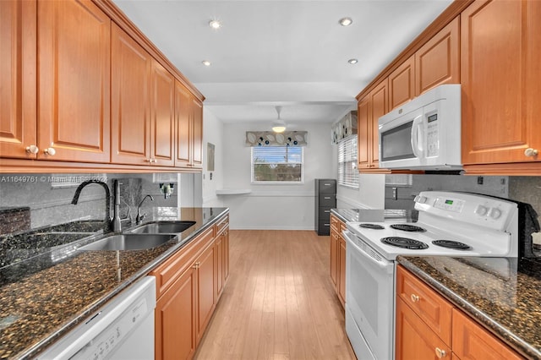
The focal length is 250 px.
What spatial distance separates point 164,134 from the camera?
1967 millimetres

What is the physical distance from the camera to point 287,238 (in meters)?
5.16

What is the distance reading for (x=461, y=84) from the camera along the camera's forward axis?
135cm

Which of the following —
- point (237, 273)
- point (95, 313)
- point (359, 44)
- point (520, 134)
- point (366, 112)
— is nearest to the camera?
point (95, 313)

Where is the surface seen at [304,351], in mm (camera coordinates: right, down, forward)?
(270, 1348, 1938)

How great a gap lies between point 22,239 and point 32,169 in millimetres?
565

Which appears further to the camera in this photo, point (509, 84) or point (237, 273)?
point (237, 273)

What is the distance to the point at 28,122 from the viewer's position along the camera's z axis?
0.86 metres

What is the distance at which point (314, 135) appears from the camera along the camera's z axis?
5906 millimetres

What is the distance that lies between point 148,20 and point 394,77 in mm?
2046

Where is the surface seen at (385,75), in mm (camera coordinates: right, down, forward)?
(1039, -940, 2217)

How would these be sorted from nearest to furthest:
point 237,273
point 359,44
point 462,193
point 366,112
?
point 462,193
point 359,44
point 366,112
point 237,273

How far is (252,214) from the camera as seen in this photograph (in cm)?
598

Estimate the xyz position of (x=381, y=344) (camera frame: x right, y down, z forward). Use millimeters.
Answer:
(641, 948, 1419)

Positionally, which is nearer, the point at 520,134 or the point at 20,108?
the point at 20,108

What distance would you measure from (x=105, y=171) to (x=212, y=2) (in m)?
1.35

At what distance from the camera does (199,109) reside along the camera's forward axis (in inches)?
115

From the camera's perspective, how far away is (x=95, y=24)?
3.96 feet

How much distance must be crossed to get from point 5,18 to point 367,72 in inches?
116

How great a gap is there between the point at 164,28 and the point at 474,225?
2646 millimetres

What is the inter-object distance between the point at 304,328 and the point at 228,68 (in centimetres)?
276

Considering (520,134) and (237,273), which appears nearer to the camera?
(520,134)

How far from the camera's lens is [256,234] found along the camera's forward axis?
5.48m
